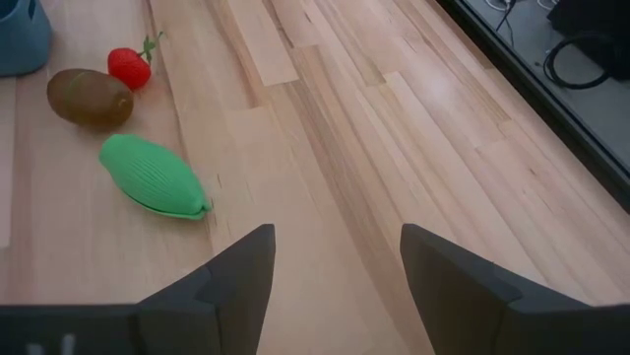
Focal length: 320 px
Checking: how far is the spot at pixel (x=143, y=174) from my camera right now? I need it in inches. 9.3 in
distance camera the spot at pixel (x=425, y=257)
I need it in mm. 87 mm
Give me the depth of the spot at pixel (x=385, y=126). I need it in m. 0.335 m
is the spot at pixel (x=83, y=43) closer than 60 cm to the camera yes
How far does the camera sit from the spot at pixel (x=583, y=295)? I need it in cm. 26.9 cm
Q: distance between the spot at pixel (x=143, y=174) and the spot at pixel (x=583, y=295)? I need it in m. 0.372 m
